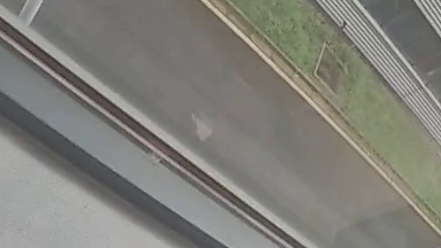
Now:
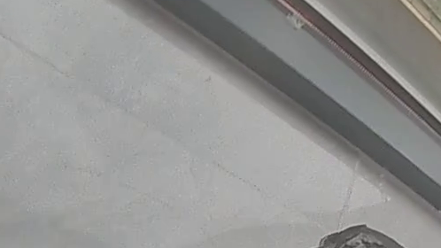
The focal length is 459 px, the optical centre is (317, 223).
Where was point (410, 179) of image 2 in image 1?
out of view
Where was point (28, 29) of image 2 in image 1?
out of view
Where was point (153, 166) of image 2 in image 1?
out of view
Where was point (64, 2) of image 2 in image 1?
out of view
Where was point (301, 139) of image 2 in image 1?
out of view
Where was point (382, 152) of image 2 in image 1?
out of view
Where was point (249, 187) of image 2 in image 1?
out of view
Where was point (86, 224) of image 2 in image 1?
out of view
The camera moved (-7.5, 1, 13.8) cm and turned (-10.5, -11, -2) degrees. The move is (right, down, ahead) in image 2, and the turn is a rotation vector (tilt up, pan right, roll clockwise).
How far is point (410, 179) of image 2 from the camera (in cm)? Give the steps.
In image 1: out of view, so can't triangulate
Depth ≈ 60.4 cm
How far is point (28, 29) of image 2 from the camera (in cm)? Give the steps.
In image 1: out of view, so can't triangulate
Depth ≈ 34.4 cm
